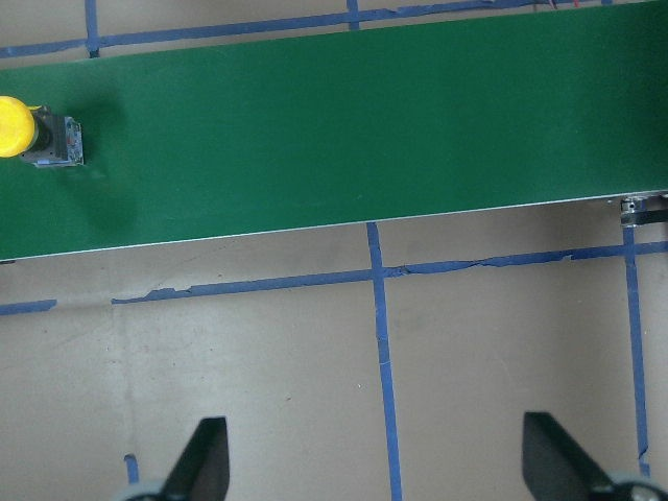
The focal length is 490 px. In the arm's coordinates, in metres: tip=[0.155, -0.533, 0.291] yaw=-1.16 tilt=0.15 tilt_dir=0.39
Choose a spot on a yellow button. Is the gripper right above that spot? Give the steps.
Yellow button: pixel (16, 128)
Spot straight below the gripper: (349, 325)
Gap right in the picture ≈ -0.215 m
Gap up in the picture ≈ 0.145 m
Picture right, in the arm's axes = (cos(yaw), sin(yaw)) = (cos(-1.16), sin(-1.16)) = (0.399, -0.917)
Picture up, in the arm's axes = (-sin(yaw), cos(yaw)) = (0.917, 0.399)
Move = gap right × picture right + gap up × picture up = -0.215 × (0.399, -0.917) + 0.145 × (0.917, 0.399) = (0.047, 0.255) m
Goal = tip + move = (0.155, -0.533) + (0.047, 0.255) = (0.202, -0.278) m
Length of the move = √(0.047² + 0.255²) = 0.259 m
Lined up (within 0.02 m)? 0.259 ≥ 0.02, so no
